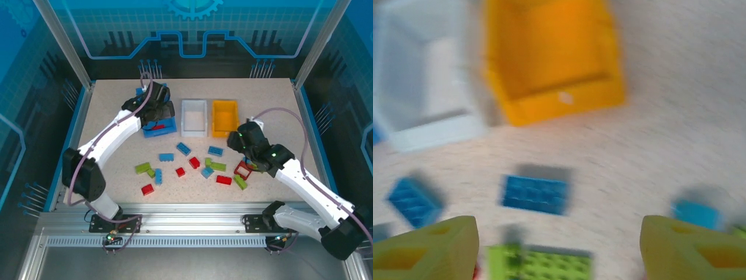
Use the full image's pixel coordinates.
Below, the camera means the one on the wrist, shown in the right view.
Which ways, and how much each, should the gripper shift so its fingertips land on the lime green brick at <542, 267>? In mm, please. About 13 mm to the left, 161 mm down and 108 mm forward.
